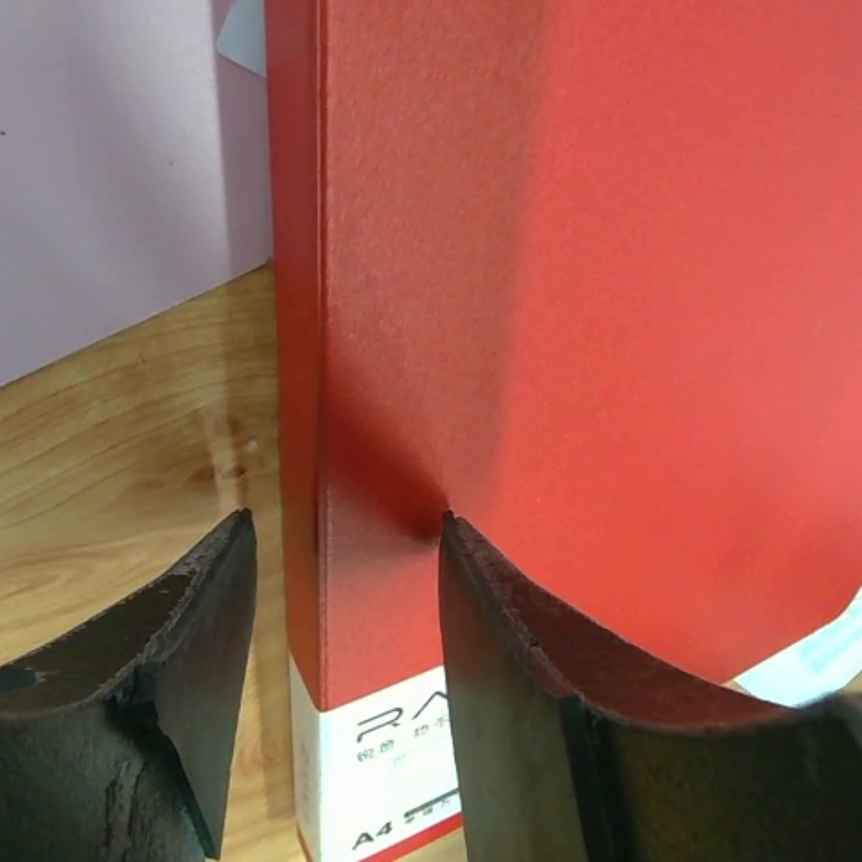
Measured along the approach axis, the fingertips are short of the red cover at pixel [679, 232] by 1.4 inches.
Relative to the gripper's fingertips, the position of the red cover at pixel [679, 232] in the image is higher.
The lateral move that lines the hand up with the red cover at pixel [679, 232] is 2.4 inches to the right.
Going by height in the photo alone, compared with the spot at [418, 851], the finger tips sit higher.
